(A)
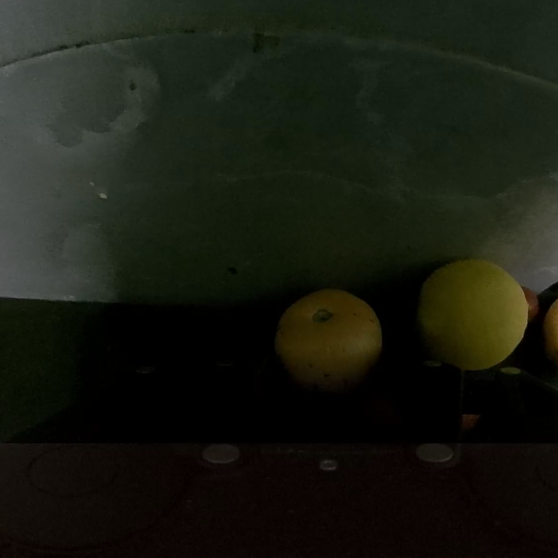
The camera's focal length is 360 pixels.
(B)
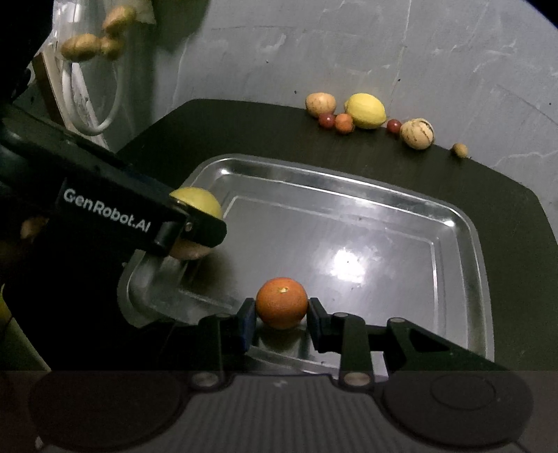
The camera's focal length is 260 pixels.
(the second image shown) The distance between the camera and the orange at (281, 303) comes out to 140 millimeters.
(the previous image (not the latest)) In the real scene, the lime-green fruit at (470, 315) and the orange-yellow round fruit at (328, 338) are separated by 64 millimeters, point to point.
